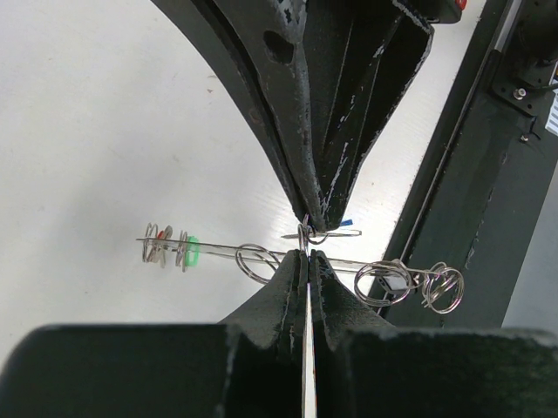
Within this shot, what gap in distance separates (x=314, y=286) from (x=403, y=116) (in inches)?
13.90

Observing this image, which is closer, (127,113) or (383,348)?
(383,348)

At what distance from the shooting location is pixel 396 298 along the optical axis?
1.214 feet

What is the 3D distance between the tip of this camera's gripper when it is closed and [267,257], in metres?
0.22

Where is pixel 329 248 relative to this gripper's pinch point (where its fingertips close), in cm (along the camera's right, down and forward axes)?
(3.8, 2.0, 22.4)

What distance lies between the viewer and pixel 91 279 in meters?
0.34

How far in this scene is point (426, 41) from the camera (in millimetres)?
114

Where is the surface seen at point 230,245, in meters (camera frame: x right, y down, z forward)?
(-0.044, 0.034, 0.360)

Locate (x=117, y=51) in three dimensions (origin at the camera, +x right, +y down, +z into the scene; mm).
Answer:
(-154, -151, 376)

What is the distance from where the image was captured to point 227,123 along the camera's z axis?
37.8 centimetres

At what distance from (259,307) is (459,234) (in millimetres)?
366

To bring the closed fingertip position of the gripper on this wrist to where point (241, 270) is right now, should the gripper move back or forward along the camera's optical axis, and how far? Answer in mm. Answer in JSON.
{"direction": "forward", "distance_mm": 209}

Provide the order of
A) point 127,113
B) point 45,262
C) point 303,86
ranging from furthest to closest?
point 127,113 → point 45,262 → point 303,86

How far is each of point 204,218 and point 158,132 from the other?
0.302 feet

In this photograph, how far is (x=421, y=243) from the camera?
38.7 centimetres

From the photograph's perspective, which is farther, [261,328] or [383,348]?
[261,328]

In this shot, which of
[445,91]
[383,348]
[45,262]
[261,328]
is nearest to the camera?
[383,348]

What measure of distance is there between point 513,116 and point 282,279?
1.452ft

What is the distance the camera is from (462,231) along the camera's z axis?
1.296 ft

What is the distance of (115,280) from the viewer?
13.51 inches

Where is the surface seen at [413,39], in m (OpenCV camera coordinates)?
(0.042, -0.053, 0.115)

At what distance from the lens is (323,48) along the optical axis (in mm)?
109

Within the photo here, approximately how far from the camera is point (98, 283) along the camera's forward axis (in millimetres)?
341

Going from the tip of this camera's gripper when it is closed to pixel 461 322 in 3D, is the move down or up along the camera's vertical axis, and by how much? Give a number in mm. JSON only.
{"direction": "down", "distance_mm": 100}

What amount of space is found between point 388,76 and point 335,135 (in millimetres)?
26

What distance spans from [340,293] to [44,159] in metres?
0.34

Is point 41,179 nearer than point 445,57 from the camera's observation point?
Yes
